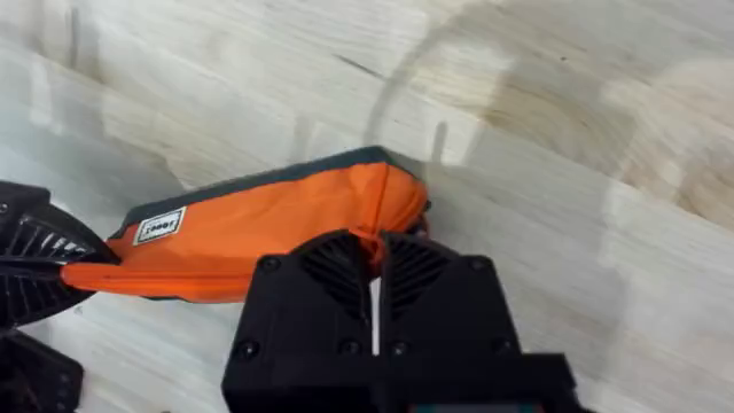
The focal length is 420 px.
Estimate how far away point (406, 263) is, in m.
0.171
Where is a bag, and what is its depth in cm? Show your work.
Location: (265, 224)
Endpoints: (74, 286), (424, 187)
Size in pixels = sqrt((424 - 74)**2 + (286 - 187)**2) = 364 px
True size ~ 21.6 cm
Distance = focal length * true size / size in pixels = 420 * 21.6 / 364 = 24.9 cm
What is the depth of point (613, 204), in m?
0.268
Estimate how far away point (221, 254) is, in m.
0.257
